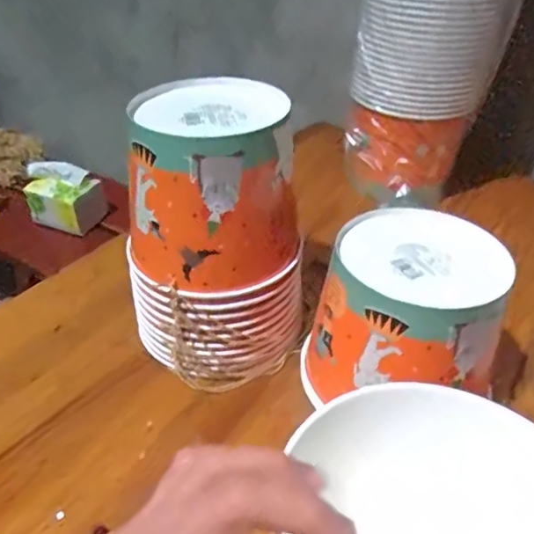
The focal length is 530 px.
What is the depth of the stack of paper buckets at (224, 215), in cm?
48.0
